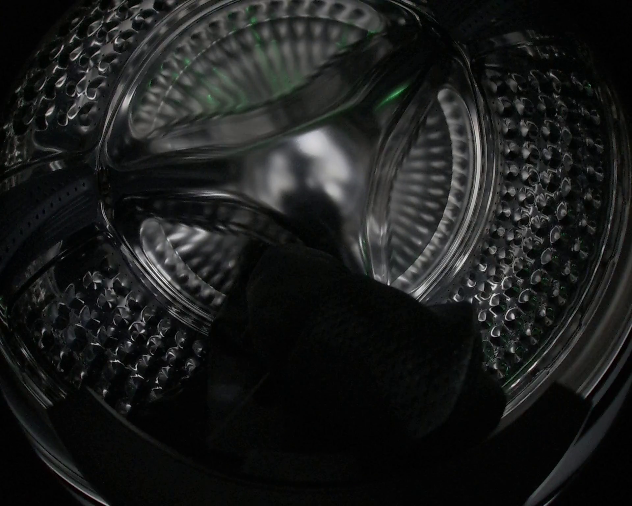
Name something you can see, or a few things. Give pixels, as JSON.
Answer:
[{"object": "drum", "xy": [540, 197]}]

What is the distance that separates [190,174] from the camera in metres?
0.12

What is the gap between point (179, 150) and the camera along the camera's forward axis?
113 millimetres
